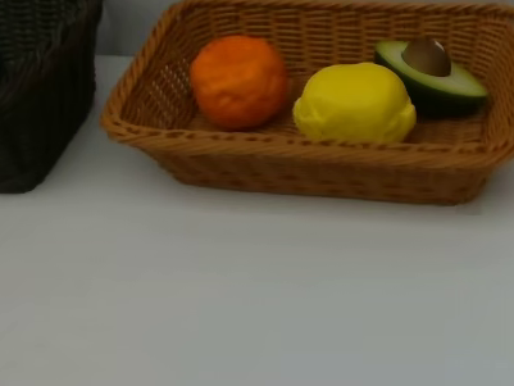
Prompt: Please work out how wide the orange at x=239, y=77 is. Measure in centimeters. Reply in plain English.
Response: 7.0 centimetres wide.

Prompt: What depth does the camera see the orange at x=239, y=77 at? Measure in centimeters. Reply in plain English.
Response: 56.4 centimetres, roughly.

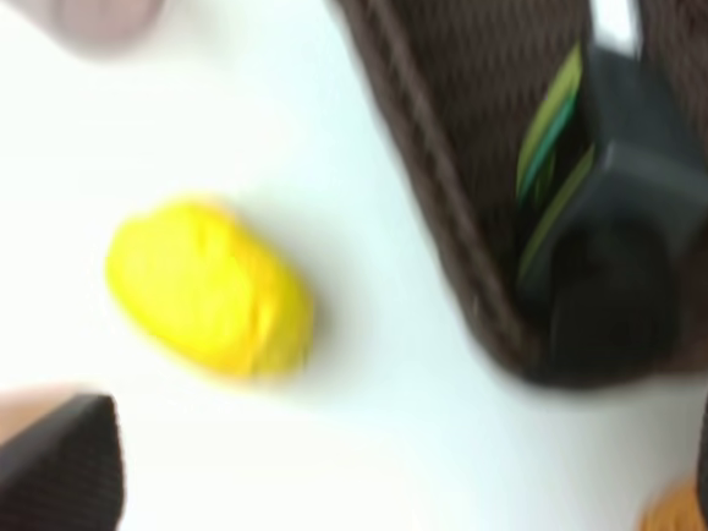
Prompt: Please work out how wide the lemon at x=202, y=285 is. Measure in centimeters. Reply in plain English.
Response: 4.8 centimetres wide.

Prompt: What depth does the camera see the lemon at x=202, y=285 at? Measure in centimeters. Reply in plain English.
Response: 25.2 centimetres, roughly.

